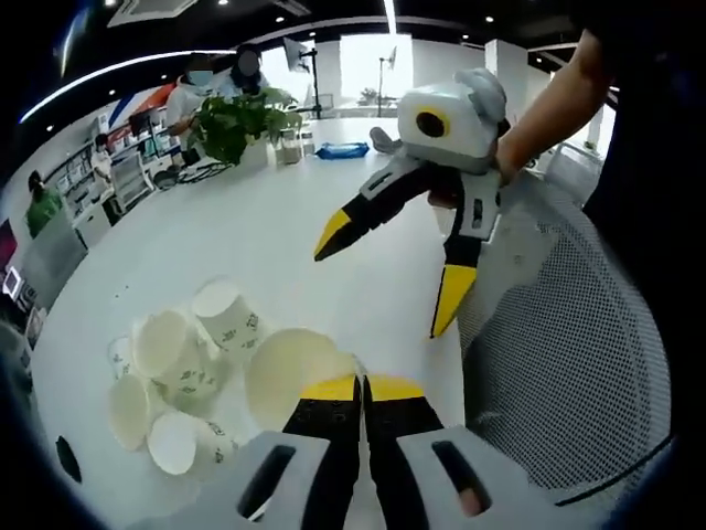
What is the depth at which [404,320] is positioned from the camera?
0.860ft

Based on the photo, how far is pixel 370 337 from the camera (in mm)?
248

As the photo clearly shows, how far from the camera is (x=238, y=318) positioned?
18.7 cm

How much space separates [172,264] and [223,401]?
0.314m

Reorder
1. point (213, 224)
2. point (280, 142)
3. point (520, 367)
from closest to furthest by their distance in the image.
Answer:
point (520, 367) < point (213, 224) < point (280, 142)

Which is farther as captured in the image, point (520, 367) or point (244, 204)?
point (244, 204)

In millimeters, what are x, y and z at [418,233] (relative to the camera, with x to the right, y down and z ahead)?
(102, -53, 390)

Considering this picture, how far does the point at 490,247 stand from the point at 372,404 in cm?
29.5

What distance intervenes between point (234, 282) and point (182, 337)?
170 millimetres

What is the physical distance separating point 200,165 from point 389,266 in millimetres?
1163

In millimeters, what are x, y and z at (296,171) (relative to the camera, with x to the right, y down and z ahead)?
(-190, -281, 651)

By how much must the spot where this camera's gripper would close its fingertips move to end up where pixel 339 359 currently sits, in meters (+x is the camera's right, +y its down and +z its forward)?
(-0.007, -0.004, -0.016)

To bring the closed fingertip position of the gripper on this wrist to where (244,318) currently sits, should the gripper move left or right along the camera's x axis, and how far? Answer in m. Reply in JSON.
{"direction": "left", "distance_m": 0.104}

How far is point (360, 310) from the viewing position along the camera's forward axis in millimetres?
275

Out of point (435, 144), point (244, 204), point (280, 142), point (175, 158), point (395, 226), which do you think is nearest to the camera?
point (435, 144)

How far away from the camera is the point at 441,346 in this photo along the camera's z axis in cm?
23.4

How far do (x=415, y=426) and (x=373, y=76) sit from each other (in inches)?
224.44

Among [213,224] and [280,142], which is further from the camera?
[280,142]

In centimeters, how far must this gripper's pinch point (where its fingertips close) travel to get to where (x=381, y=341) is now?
12.7

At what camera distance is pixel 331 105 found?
3978mm

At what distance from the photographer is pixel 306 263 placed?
0.341 meters

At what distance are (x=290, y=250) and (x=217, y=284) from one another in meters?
0.174

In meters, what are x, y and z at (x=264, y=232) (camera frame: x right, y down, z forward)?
(-0.177, -0.060, 0.408)

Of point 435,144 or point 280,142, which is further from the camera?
point 280,142

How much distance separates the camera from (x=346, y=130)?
3.737 feet

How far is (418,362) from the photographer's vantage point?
22.2 centimetres

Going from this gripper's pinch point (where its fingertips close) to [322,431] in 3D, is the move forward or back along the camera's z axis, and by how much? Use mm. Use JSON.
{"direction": "back", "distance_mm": 62}
